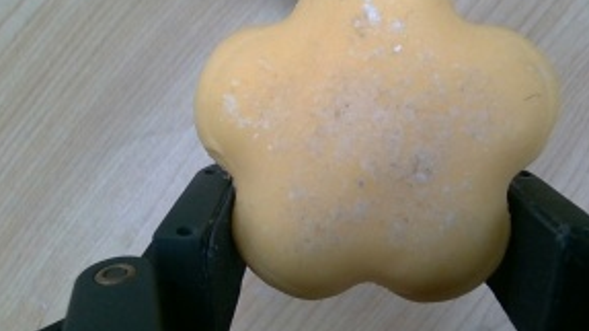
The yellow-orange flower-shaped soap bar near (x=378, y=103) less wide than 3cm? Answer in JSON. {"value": false}
